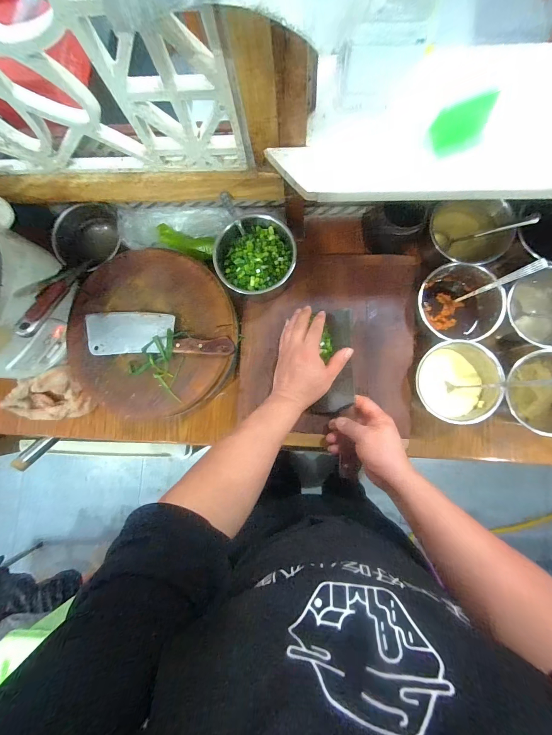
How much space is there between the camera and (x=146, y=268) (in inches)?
21.11

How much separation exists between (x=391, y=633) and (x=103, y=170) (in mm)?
651

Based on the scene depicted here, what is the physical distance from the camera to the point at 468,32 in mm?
1378

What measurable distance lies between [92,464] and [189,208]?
124.6 cm

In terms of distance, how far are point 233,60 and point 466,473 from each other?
4.981 ft

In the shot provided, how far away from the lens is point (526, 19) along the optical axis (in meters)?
1.359

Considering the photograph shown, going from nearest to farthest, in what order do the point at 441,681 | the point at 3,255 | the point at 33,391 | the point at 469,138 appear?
the point at 441,681 → the point at 469,138 → the point at 3,255 → the point at 33,391

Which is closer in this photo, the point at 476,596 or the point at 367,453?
the point at 476,596

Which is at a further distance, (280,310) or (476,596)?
(280,310)

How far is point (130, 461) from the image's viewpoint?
1.342m

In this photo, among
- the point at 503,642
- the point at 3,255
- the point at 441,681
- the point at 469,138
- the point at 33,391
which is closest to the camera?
the point at 441,681

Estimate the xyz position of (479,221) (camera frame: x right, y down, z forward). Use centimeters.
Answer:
(35.0, -25.2, 52.4)

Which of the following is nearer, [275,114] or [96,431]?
[275,114]

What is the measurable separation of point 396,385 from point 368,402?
0.085 metres

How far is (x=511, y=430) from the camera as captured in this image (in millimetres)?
547

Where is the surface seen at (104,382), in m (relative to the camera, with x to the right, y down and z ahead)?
(-0.303, 0.026, 0.537)

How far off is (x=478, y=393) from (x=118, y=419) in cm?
67.3

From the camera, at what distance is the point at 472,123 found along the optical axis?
1.114 ft

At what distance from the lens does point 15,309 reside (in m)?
0.455

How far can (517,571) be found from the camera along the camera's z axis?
323 millimetres

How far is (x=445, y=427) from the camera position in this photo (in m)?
0.557

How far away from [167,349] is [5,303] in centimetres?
22.6

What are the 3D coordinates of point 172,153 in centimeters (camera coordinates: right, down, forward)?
(-14.6, -30.3, 43.1)
